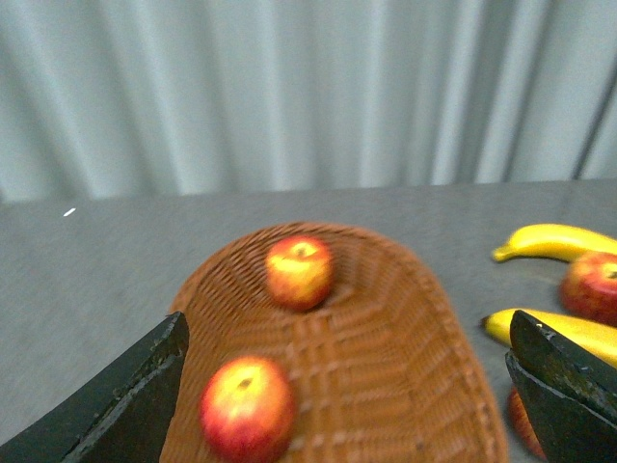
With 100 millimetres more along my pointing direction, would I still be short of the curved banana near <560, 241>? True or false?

true

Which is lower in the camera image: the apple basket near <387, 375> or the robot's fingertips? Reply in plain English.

In the camera image, the apple basket near <387, 375> appears lower than the robot's fingertips.

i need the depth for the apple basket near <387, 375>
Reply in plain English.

It's roughly 316 millimetres from the lens.

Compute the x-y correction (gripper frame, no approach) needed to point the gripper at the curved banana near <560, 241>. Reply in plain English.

It's 273 millimetres to the right and 148 millimetres down in the gripper's frame.

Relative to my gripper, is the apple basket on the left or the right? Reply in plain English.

Right, as far as I can tell.

